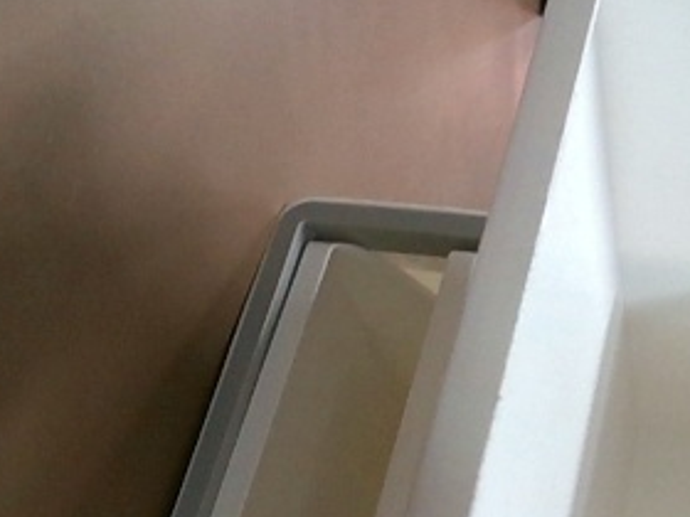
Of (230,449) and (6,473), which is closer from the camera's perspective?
(6,473)

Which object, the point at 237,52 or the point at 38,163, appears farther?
the point at 237,52

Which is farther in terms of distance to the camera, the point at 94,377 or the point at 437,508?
the point at 94,377

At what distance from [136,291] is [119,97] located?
65mm

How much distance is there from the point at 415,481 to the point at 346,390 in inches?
8.58

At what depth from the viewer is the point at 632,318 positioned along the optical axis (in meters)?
0.355

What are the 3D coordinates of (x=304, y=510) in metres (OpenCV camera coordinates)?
(-0.016, 0.102, 0.381)

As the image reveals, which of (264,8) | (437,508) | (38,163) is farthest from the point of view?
(264,8)

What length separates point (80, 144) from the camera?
0.983 feet

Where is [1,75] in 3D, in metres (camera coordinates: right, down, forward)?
(-0.090, -0.048, 0.268)

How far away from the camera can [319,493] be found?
0.384 meters

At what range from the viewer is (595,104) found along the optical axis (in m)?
0.274

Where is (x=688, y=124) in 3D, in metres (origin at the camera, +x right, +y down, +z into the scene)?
(0.106, -0.041, 0.289)

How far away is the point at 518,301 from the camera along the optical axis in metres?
0.197

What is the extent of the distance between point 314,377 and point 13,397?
0.140 meters

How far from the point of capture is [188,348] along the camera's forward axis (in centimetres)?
36.7

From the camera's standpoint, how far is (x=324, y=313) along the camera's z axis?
1.334 feet

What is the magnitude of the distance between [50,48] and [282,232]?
0.152m

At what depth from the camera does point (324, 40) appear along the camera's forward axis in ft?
1.458

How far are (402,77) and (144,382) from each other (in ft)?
0.866

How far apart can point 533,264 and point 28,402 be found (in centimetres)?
16.4

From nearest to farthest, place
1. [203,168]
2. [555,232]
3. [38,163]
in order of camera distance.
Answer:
[555,232], [38,163], [203,168]

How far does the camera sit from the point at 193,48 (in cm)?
34.9
